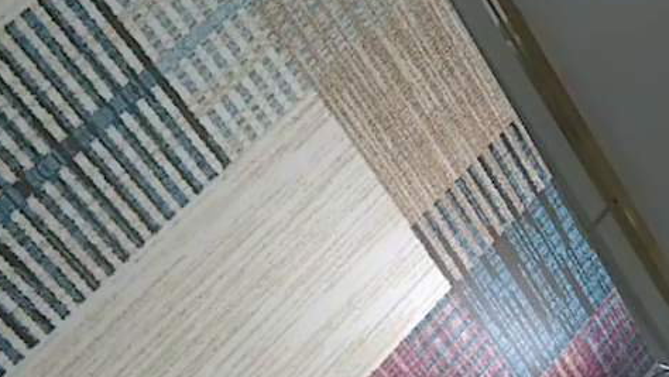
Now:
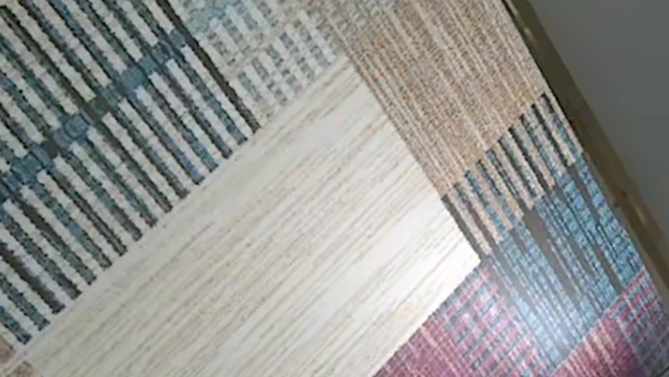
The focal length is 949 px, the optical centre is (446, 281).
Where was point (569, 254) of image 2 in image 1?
[539, 278]
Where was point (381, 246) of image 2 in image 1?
[352, 275]
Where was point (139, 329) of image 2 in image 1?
[112, 361]
